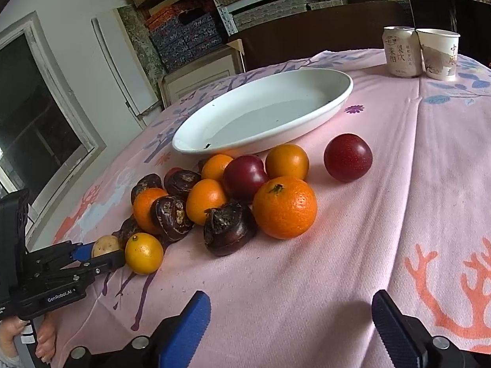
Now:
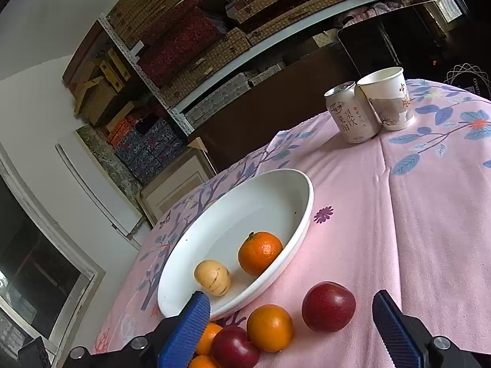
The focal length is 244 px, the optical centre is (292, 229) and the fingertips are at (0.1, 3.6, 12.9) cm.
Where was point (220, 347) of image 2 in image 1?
[233, 170]
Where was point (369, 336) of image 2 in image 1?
[378, 190]
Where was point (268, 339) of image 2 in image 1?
[285, 169]
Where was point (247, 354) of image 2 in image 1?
[259, 180]
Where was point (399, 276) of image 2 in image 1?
[412, 159]
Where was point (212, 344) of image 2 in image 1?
[224, 171]
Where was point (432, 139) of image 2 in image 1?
[465, 93]
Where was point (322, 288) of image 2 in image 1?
[347, 137]
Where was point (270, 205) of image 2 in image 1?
[304, 94]
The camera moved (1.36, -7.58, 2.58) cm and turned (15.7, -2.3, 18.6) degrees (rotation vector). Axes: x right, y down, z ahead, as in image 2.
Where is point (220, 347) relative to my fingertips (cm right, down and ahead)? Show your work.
Match in image 1: (233, 170)
Lens distortion: too large to triangulate
Depth ≈ 17.1 cm
Right of the camera ≈ -5.7 cm
Down from the camera ≈ 9.4 cm
From the fingertips = (right, down, depth) - fingertips = (-5.7, 9.4, 17.1) - (0.1, 3.6, 12.9) = (-5.8, 5.8, 4.2) cm
Between the fingers? no
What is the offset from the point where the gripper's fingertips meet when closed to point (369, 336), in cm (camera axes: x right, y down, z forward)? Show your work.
Match in image 1: (378, 190)
Lens distortion: too large to triangulate
Depth ≈ 15.0 cm
Right of the camera ≈ 5.3 cm
Down from the camera ≈ 7.3 cm
From the fingertips = (right, down, depth) - fingertips = (5.3, 7.3, 15.0) - (0.1, 3.6, 12.9) = (5.2, 3.7, 2.1) cm
Between the fingers? no
